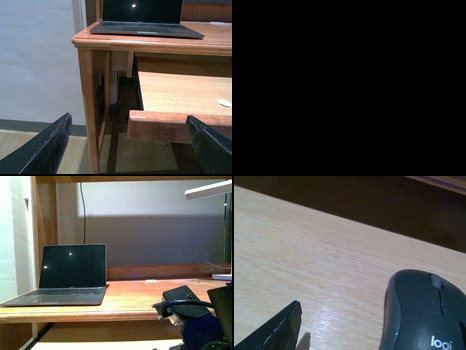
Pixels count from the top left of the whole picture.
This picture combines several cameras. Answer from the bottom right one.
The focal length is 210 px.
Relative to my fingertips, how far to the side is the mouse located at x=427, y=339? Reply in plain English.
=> The lateral shift required before the jaws line up with the mouse located at x=427, y=339 is 2.1 cm right.
